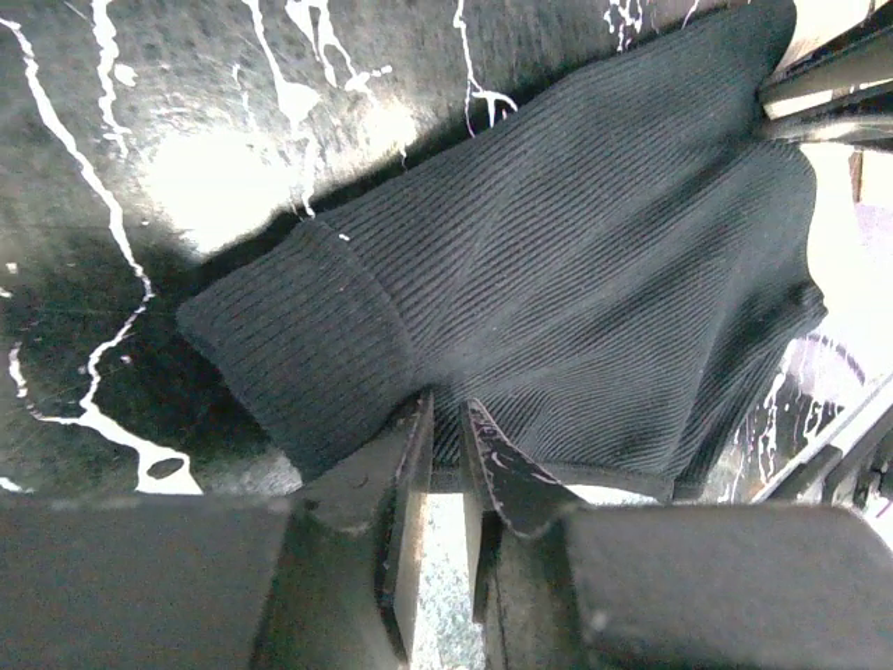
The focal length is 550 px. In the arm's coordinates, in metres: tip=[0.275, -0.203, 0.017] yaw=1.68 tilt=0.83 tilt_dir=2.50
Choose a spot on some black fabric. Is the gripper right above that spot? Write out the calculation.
Black fabric: at (590, 271)
Where the gripper would land: (441, 410)
Offset right in the image ≈ 0.053 m
Offset up in the image ≈ 0.034 m
Image right, in the arm's axes = (cos(yaw), sin(yaw)) = (cos(1.68), sin(1.68)) = (-0.109, 0.994)
Image up, in the arm's axes = (-sin(yaw), cos(yaw)) = (-0.994, -0.109)
Move = offset right · image right + offset up · image up = 0.053 · (-0.109, 0.994) + 0.034 · (-0.994, -0.109) = (-0.040, 0.049) m
Target = tip + move = (0.275, -0.203) + (-0.040, 0.049) = (0.235, -0.154) m
Distance to move = √((-0.040)² + 0.049²) = 0.063 m
Lined up (within 0.02 m)? 0.063 ≥ 0.02, so no
